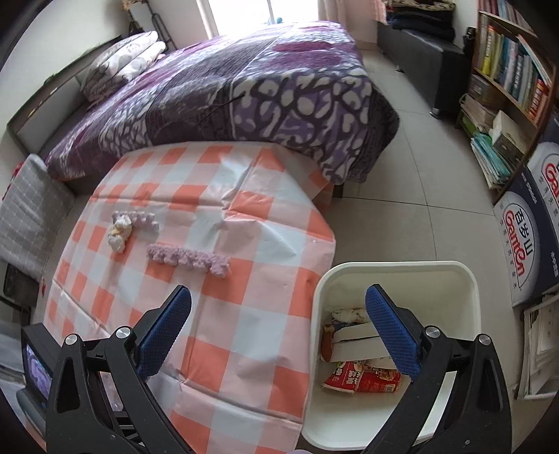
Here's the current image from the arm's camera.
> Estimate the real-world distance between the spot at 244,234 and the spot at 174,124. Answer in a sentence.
That's roughly 14.2 inches.
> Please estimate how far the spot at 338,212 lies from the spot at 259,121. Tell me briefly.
Looks like 12.8 inches.
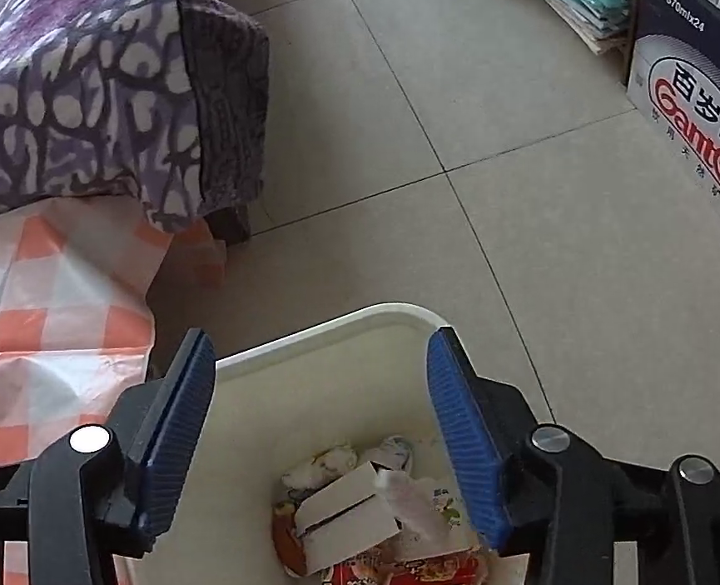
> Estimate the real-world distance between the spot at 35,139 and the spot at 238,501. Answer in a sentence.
That's roughly 15.5 inches.
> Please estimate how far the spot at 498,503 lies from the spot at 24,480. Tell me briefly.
Looks like 3.1 inches.
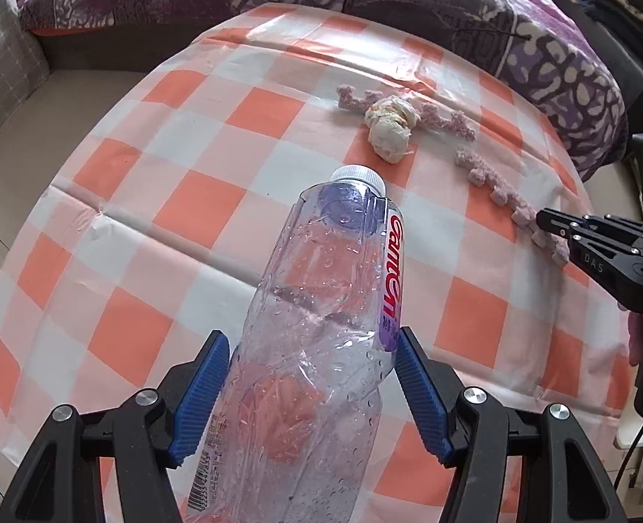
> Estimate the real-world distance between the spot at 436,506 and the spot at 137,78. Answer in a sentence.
That's roughly 40.2 inches.
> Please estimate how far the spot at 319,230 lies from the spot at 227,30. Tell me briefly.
Looks like 14.3 inches.
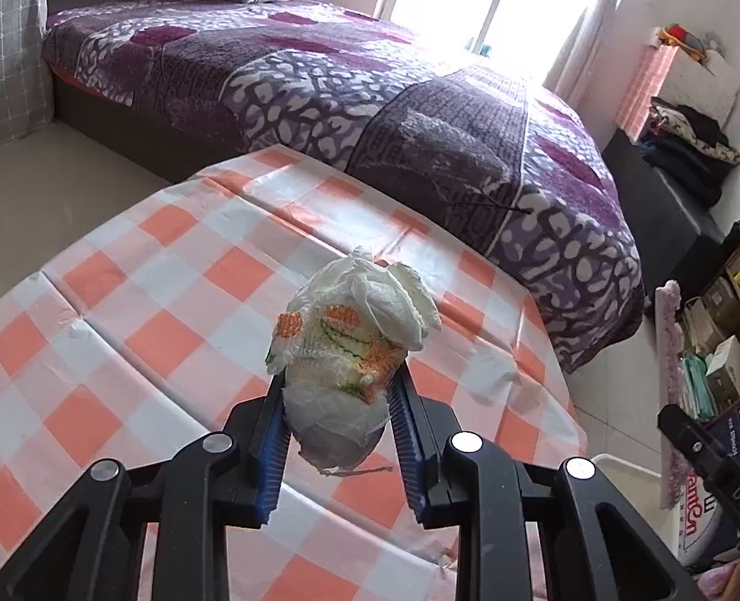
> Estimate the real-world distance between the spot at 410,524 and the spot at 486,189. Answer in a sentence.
That's roughly 18.3 inches.
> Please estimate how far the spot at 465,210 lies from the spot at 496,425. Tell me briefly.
Looks like 13.1 inches.
